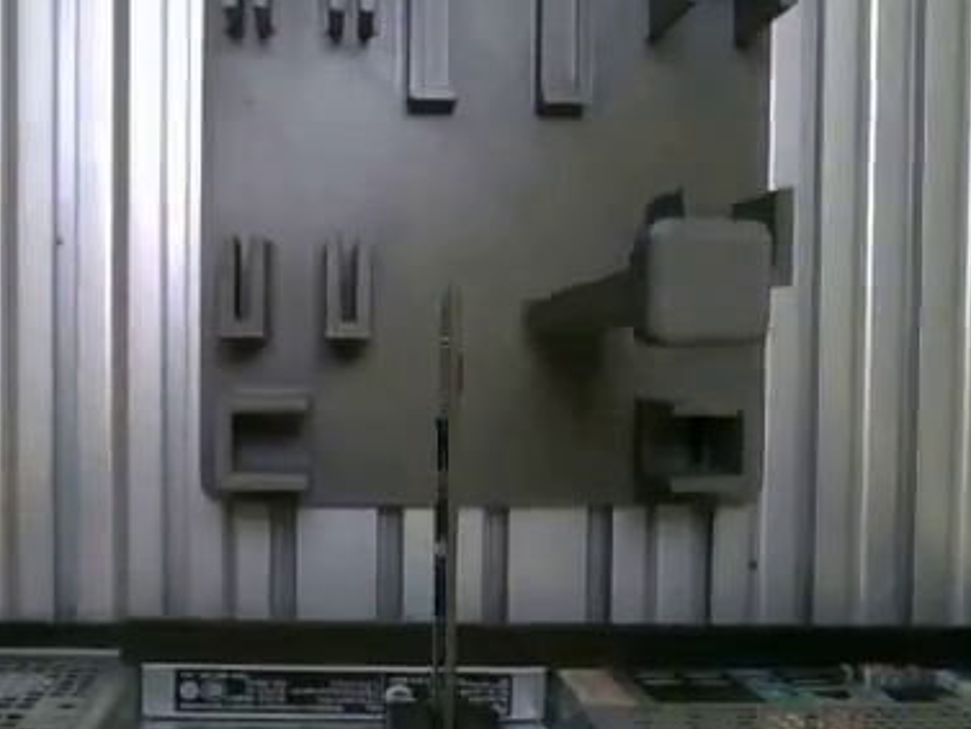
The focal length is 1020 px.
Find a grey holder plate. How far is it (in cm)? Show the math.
Location: (459, 94)
Edges: (205, 202), (787, 208)
Size in pixels = √((787 − 205)² + (208 − 202)²) = 582 px
True size ≈ 19.9 cm
Depth = focal length × true size ÷ size in pixels = 1020 × 19.9 ÷ 582 = 34.9 cm
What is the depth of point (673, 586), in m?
0.379
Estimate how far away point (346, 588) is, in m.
0.372
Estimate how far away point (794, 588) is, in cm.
38.2
